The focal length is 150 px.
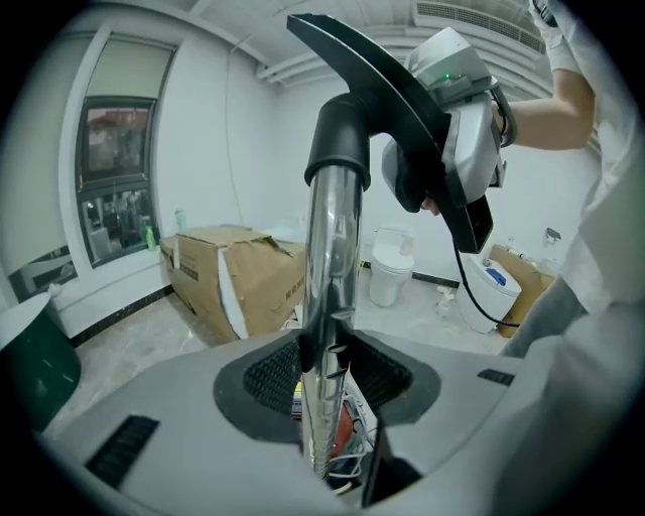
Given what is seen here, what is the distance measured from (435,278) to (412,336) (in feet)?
3.21

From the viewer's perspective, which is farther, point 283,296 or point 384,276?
point 384,276

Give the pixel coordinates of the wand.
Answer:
[332,241]

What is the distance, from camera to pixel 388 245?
1.36 meters

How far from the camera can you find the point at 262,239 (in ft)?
2.49

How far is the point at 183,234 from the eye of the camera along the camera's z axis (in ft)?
2.08

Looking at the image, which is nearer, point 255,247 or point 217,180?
point 255,247

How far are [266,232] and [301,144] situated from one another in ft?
4.03

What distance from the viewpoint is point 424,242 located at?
1.54 meters

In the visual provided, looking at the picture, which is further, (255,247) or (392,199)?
(392,199)

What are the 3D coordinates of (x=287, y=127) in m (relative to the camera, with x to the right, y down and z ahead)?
(-0.504, -1.732, 1.674)

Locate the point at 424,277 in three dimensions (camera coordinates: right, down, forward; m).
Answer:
(1.199, 0.272, 1.629)

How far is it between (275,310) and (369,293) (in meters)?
0.90

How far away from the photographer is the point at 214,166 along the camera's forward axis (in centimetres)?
123.4

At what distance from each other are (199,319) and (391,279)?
1.47 meters

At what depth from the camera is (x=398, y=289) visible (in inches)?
46.68

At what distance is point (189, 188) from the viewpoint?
1.09 metres

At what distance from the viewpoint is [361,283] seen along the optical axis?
5.130 ft
